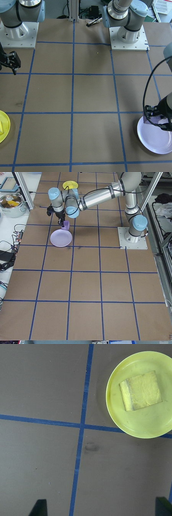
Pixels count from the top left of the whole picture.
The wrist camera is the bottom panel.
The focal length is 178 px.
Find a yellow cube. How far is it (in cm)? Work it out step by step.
Position in the image: (140, 390)
Edges: (122, 396), (158, 386)
Size in the image = sqrt((158 - 122)^2 + (396 - 386)^2) = 37 px
Actual size: about 7.2 cm
Depth = focal length * actual size / size in the image = 178 * 7.2 / 37 = 34.6 cm
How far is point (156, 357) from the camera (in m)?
0.38
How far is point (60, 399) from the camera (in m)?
0.39
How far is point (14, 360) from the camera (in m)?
0.37
